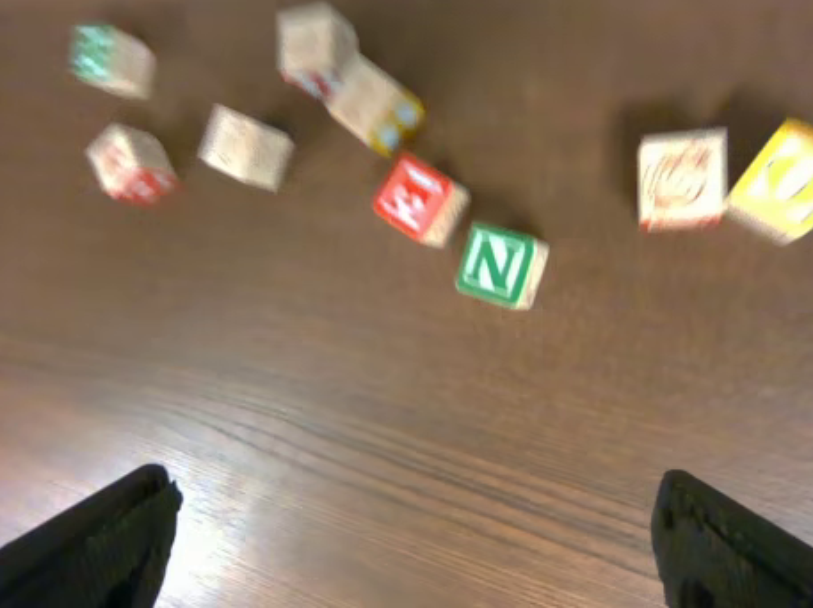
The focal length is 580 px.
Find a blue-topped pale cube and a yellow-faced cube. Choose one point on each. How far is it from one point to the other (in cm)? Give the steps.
Blue-topped pale cube: pixel (114, 59), depth ≈ 35.2 cm
Yellow-faced cube: pixel (804, 166), depth ≈ 20.4 cm
Offset across the image ≈ 33.7 cm
Depth offset = 35.2 − 20.4 = 14.8 cm
Total distance = √(offset across the image² + depth offset²) = √(33.7² + 14.8²) = 36.8 cm
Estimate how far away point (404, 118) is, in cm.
28.4
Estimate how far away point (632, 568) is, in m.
0.25
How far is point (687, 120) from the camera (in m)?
0.25
